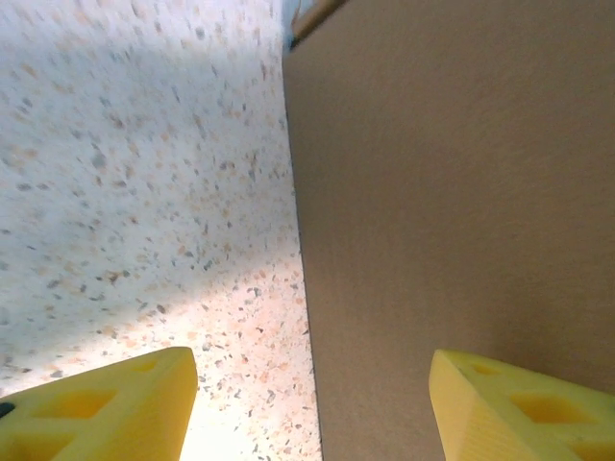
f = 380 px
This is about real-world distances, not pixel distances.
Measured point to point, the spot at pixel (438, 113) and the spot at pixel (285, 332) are 0.103 m apart.
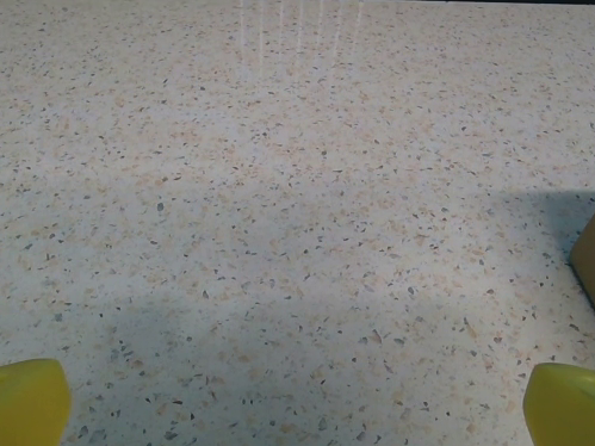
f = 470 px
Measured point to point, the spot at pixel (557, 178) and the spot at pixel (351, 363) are 0.168 m apart.
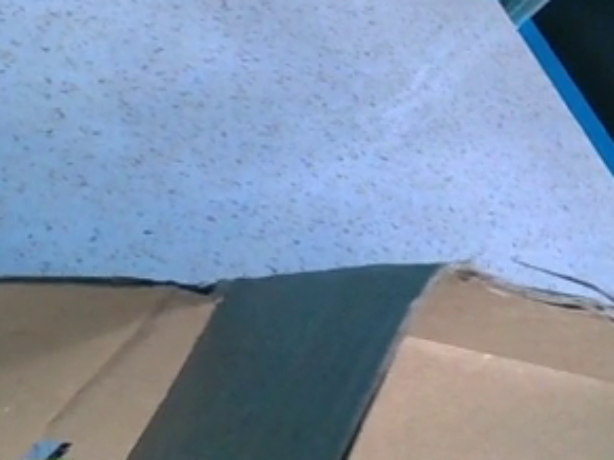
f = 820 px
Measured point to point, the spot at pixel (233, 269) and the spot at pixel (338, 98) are 0.179 m apart.
